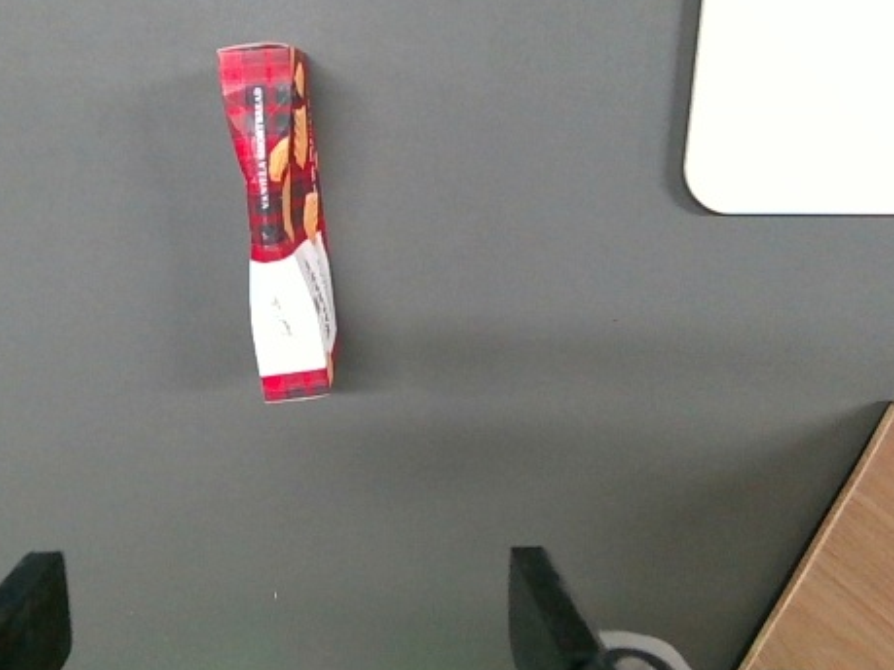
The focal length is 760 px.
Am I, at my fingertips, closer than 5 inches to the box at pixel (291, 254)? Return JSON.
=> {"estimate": false}
